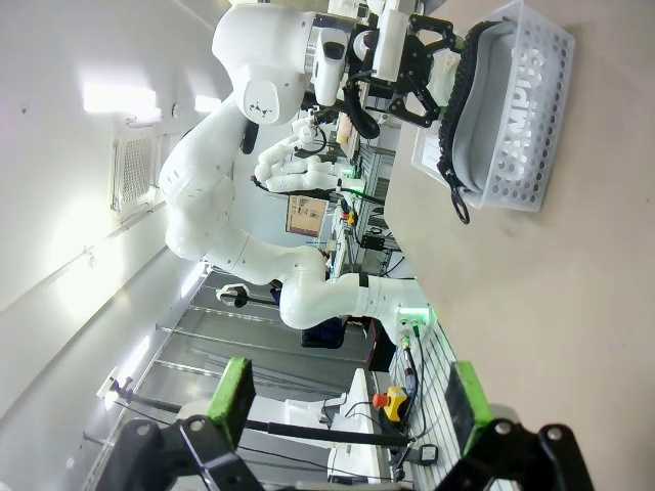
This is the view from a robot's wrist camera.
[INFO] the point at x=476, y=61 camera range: 0.3 m
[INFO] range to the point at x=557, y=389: 0.3 m
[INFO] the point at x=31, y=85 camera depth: 1.6 m
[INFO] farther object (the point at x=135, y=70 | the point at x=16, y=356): The point at x=135, y=70
